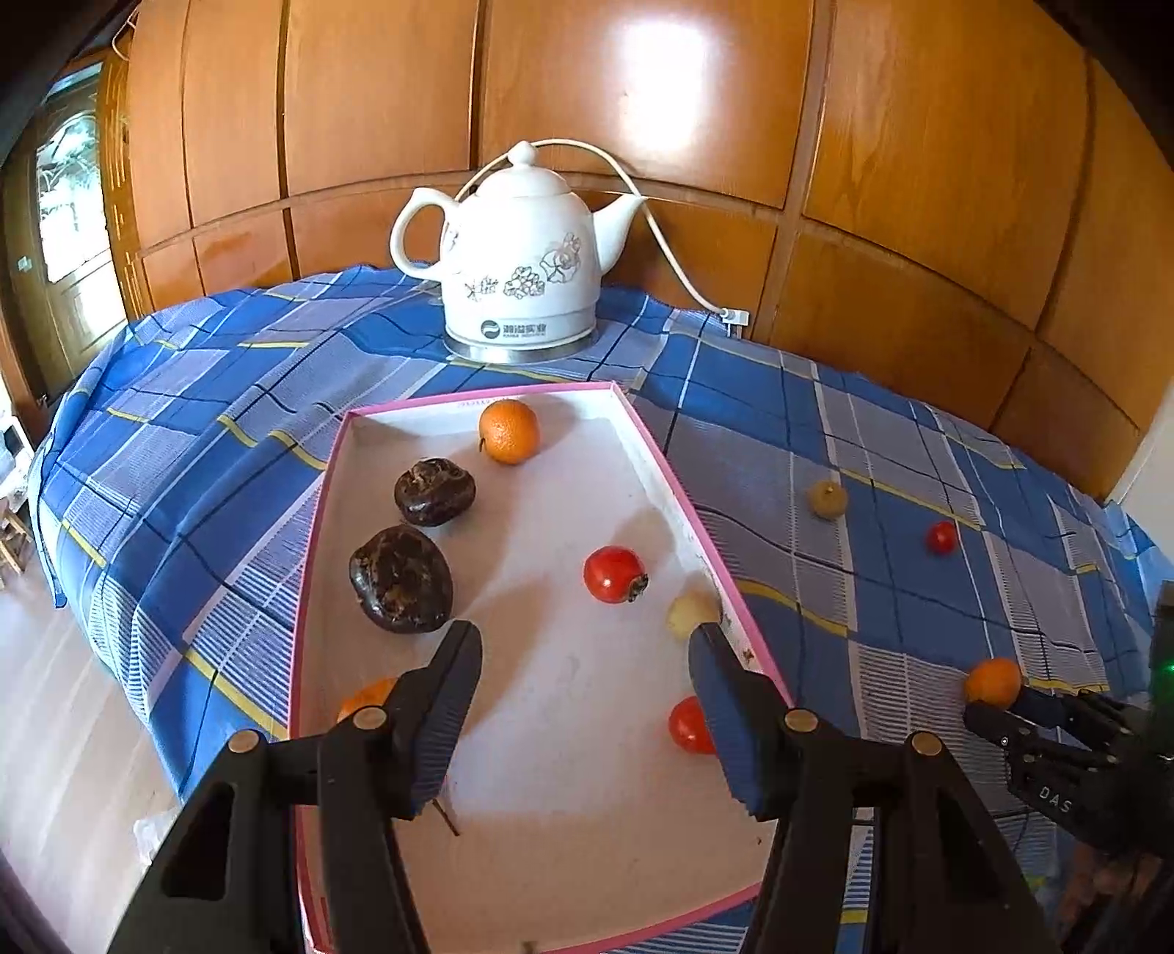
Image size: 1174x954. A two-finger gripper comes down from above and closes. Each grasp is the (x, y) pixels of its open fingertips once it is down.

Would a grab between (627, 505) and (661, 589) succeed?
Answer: No

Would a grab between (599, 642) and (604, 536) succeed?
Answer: Yes

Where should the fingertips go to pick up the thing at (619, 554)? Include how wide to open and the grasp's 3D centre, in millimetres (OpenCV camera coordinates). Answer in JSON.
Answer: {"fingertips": [[565, 587], [657, 591]], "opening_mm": 44, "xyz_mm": [14, 37, 211]}

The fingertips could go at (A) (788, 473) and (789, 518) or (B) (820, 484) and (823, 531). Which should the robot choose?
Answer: B

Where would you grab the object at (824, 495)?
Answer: [[819, 476], [834, 543]]

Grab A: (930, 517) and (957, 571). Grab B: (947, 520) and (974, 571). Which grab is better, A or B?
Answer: A

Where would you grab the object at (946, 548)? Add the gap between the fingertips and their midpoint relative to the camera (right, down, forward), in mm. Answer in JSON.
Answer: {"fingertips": [[927, 520], [955, 567]], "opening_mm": 47, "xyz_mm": [273, 24, 264]}

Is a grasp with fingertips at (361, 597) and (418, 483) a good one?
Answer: No

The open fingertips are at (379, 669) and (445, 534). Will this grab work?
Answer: Yes

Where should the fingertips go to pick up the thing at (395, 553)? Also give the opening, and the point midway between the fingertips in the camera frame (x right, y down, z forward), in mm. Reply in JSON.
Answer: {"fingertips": [[345, 621], [473, 569]], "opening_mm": 66, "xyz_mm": [-80, 38, 195]}

